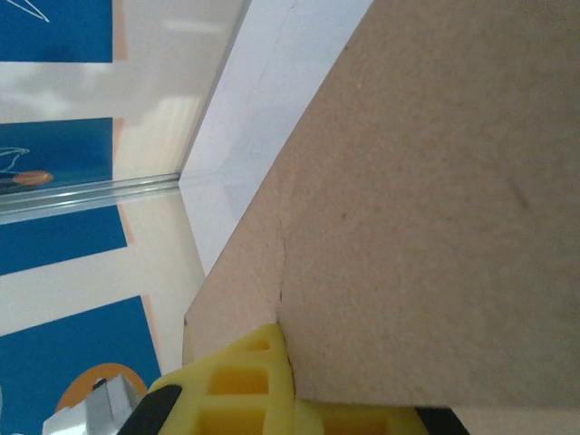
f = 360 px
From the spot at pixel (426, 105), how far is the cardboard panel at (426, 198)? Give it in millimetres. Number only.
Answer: 14
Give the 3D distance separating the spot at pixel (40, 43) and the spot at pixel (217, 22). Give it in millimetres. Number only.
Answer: 194
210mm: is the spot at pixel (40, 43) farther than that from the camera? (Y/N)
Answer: Y
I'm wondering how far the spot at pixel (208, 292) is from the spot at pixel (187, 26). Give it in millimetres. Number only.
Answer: 379
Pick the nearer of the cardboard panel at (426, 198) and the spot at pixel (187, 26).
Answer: cardboard panel at (426, 198)
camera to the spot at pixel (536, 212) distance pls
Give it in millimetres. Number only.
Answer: 40
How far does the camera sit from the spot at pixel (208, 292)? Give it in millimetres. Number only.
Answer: 161
